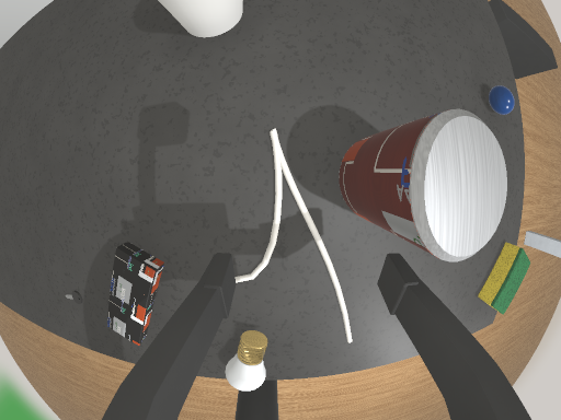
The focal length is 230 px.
So is the key seen at x=76, y=296 left of the fingers, or right of them?
=> Easy: left.
Gripper-to-spot at pixel x=217, y=131 alignment offset, please. (Unit: mm)
=> Jog 69 millimetres to the left and 64 millimetres up.
What is the current distance between the fingertips and the ball seen at x=501, y=100 (mm)?
=> Around 288 millimetres, I'd say.
